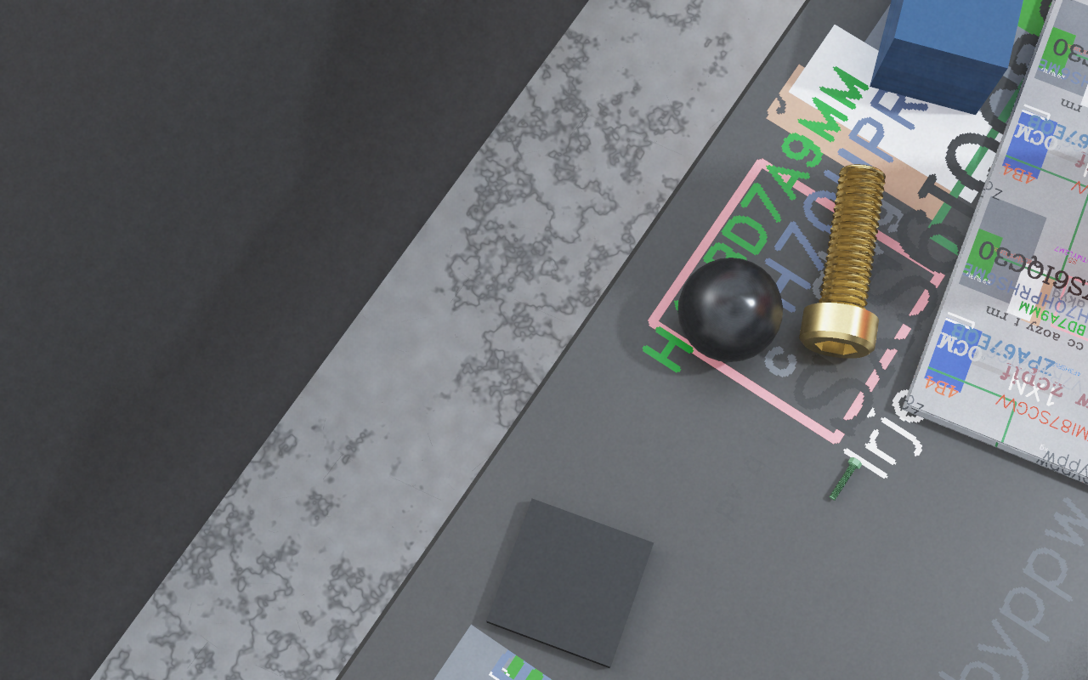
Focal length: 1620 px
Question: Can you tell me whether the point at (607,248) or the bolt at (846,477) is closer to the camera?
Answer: the bolt at (846,477)

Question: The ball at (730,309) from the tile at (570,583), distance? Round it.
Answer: 13 cm

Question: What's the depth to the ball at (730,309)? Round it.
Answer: 64 cm

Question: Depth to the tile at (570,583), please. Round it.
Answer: 65 cm

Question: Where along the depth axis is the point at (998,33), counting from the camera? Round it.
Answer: 67 cm

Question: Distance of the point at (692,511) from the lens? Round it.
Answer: 66 cm

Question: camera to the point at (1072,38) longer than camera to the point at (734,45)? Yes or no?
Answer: no

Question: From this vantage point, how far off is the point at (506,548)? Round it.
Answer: 66 cm

